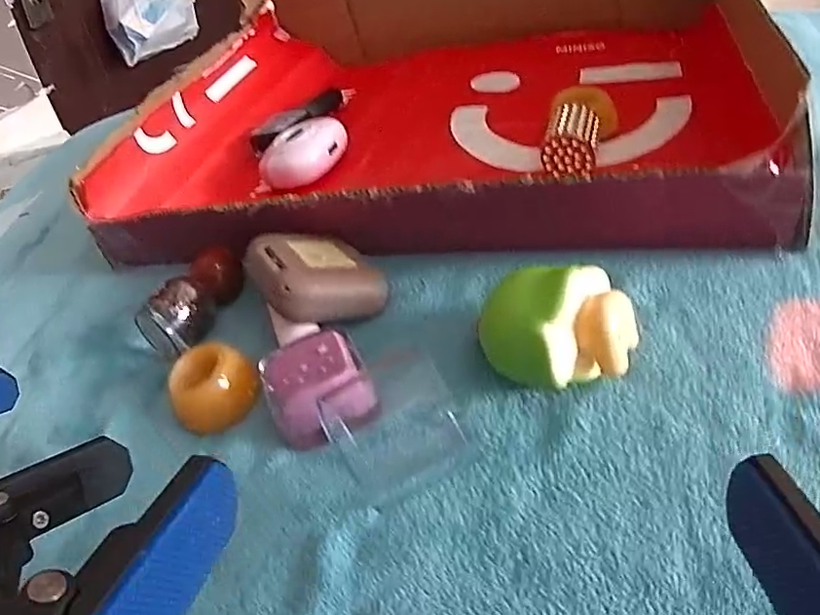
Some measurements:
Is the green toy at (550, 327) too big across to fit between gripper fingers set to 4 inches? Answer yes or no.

no

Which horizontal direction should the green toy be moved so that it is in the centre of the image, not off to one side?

left

